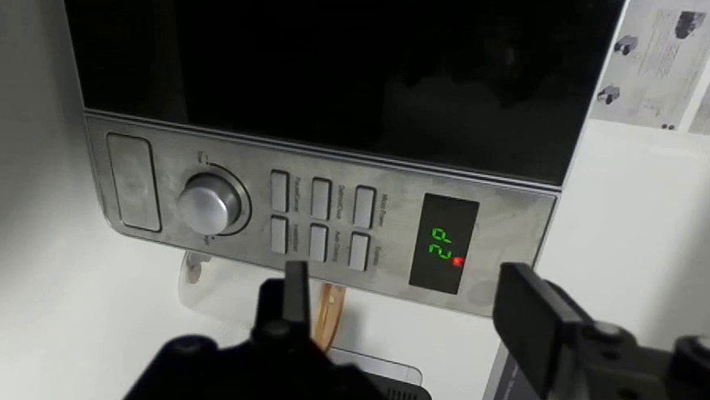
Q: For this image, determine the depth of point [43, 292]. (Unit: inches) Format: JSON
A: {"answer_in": 13.2}
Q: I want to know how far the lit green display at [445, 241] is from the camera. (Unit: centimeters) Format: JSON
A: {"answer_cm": 28.0}
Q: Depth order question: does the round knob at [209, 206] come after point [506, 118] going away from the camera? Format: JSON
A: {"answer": true}
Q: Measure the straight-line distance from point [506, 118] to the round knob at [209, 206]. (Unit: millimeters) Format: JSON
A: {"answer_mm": 151}
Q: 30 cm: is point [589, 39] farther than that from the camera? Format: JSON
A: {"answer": false}
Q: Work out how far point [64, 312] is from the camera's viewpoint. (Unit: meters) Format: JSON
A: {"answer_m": 0.358}
